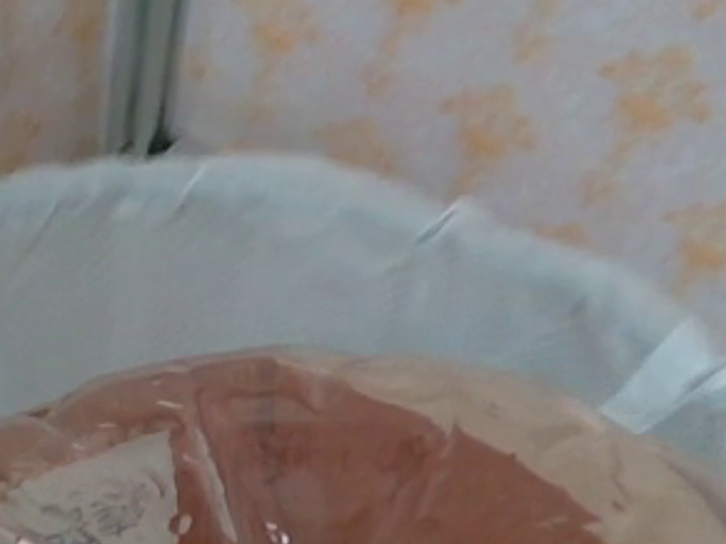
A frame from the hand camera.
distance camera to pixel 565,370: 228 mm
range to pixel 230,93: 646 mm
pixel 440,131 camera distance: 598 mm
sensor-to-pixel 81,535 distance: 83 mm
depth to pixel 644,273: 596 mm
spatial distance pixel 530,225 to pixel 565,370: 390 mm
